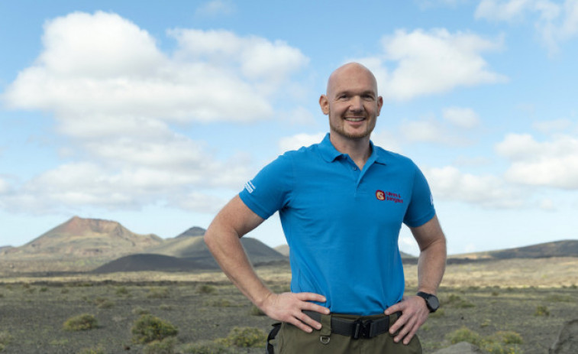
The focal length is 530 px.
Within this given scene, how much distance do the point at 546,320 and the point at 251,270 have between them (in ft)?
60.2

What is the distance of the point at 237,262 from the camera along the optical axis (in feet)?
9.64

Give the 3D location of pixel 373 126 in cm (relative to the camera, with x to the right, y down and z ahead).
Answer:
(50, -29, 309)

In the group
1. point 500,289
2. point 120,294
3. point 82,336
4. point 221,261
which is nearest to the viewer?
point 221,261

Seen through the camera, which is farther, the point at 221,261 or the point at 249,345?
the point at 249,345

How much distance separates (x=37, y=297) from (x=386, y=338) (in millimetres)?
29055

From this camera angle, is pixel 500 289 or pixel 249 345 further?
pixel 500 289

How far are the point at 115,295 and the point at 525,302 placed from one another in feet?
70.8

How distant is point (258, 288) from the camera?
292cm

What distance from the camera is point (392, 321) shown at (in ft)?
9.61

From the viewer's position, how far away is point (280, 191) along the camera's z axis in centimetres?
294

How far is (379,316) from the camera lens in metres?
2.88

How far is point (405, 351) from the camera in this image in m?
2.98

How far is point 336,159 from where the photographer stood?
303cm

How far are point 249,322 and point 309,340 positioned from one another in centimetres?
1640

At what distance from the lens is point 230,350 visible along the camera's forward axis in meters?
12.7

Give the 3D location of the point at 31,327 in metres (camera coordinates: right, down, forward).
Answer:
(-8.40, 4.91, 17.25)

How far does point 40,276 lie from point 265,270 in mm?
32052

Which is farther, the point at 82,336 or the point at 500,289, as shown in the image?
the point at 500,289

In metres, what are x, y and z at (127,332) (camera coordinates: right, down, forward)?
(-4.98, 4.77, 16.27)

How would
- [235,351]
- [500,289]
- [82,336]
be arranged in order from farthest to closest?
[500,289], [82,336], [235,351]

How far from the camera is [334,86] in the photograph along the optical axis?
3.09 m

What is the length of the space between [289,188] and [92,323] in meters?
15.9
